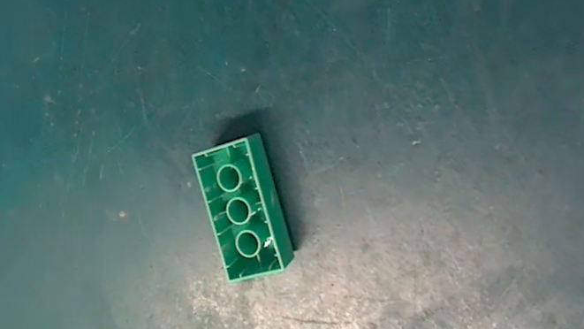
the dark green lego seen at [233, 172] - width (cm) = 3.6
